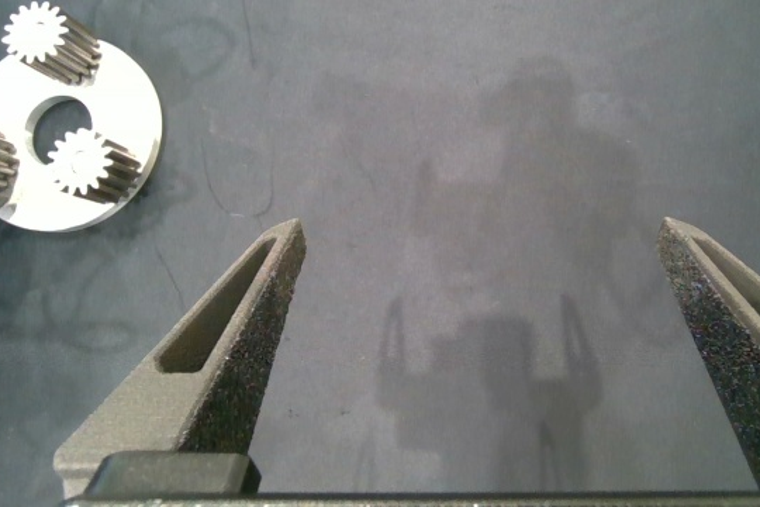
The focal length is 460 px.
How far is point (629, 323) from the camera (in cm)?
27.5
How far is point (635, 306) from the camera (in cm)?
27.6
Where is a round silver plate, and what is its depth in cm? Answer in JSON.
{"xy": [117, 96], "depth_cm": 31.3}
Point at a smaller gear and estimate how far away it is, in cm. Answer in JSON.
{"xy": [96, 168], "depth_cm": 27.5}
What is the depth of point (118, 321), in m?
0.301
